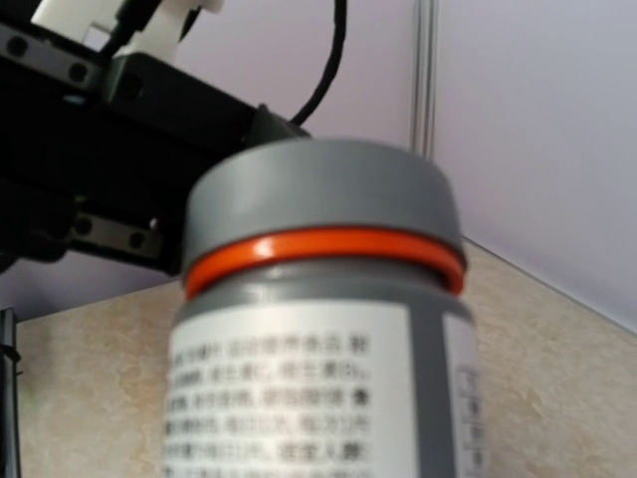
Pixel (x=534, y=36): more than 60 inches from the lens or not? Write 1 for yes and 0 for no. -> 0
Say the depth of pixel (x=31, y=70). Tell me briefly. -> Pixel (x=31, y=70) has a depth from the camera of 5.1 inches.
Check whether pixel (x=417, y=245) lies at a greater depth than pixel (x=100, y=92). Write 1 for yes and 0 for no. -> 0
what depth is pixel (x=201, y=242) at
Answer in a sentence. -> From the look of it, pixel (x=201, y=242) is 3.0 inches from the camera.
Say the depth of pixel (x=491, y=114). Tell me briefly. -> The camera sees pixel (x=491, y=114) at a depth of 30.9 inches.
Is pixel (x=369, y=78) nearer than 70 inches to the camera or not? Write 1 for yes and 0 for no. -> 1
